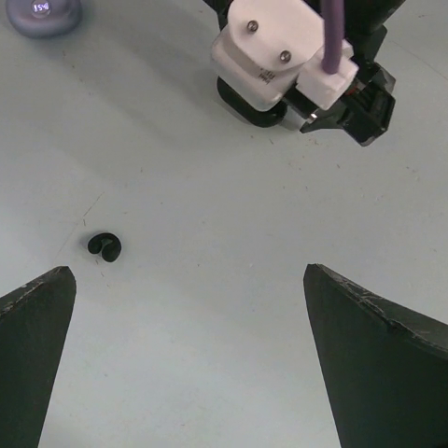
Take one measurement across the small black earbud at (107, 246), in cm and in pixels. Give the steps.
Actual span ≈ 2.5 cm
Endpoints: (92, 239), (119, 252)
Span in pixels = √((119 - 92)² + (252 - 239)²) = 30 px
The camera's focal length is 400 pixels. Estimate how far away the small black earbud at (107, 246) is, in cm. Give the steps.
Depth = focal length · actual span / span in pixels = 400 · 2.5 / 30 = 33.3 cm
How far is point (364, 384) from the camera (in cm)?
9.8
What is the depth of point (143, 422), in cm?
31.4
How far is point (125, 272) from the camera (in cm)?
33.2
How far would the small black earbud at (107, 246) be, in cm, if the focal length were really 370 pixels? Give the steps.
Depth = focal length · actual span / span in pixels = 370 · 2.5 / 30 = 30.8 cm
